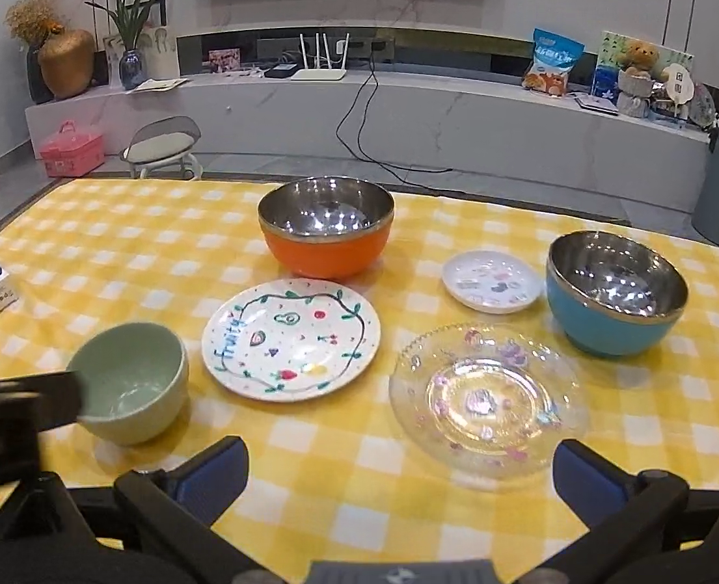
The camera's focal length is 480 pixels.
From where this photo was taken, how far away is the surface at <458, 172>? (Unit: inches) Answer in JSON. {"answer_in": 66.9}
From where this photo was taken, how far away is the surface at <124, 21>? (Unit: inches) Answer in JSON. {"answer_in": 69.1}
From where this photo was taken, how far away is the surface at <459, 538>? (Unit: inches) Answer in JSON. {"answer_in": 10.1}
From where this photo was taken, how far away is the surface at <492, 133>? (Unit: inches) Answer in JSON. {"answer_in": 62.8}
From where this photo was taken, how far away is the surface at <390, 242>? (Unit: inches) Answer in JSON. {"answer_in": 20.4}
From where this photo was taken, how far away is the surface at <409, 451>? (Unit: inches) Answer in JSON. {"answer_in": 12.1}
